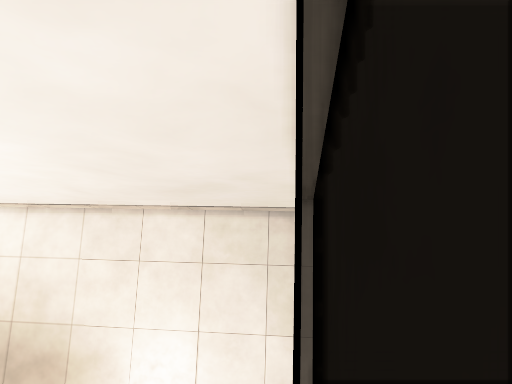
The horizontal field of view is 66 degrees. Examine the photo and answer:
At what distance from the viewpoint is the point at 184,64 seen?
511 mm

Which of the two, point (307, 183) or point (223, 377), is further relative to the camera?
point (223, 377)

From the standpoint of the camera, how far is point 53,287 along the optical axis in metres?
1.852

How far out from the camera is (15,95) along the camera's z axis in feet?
2.051

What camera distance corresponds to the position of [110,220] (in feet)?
6.174

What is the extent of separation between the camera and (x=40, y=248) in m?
1.895

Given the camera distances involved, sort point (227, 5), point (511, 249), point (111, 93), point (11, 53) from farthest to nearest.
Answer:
point (111, 93) > point (11, 53) > point (227, 5) > point (511, 249)

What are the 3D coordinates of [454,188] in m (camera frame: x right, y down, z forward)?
(0.065, -0.001, 0.129)

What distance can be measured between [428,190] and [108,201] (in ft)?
5.598

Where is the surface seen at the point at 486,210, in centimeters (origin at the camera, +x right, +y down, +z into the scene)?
(6.2, 0.5, 10.7)

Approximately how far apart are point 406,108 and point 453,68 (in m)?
0.059

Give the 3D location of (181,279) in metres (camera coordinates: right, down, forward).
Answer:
(-0.339, 0.399, 1.790)

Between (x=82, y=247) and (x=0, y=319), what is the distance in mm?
506

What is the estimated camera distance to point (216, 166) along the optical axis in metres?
1.038

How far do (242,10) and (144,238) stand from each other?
5.204 feet

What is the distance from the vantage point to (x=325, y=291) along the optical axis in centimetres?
81.3

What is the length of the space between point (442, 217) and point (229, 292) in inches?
66.30

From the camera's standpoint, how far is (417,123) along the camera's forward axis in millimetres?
172

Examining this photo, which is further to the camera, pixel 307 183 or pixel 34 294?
pixel 34 294

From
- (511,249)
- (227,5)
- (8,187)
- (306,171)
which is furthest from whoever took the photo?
(8,187)

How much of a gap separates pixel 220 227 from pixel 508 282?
174.0 centimetres

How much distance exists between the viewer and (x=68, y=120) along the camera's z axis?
73.0 centimetres
